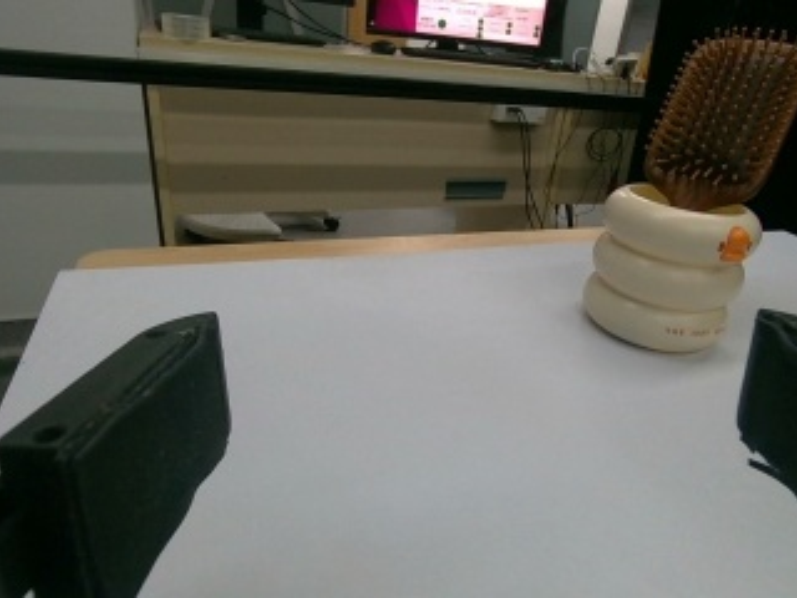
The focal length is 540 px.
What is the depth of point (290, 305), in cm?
38.8
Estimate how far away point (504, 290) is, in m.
0.448
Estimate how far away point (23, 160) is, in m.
1.172
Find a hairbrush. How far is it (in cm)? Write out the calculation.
Position in the image: (743, 75)
Opposite edges: (671, 93), (780, 141)
Apparent size = sqrt((780 - 671)**2 + (141 - 93)**2) = 119 px
Real size ~ 8.1 cm
Distance from the camera = focal length * real size / apparent size = 540 * 8.1 / 119 = 36.8 cm
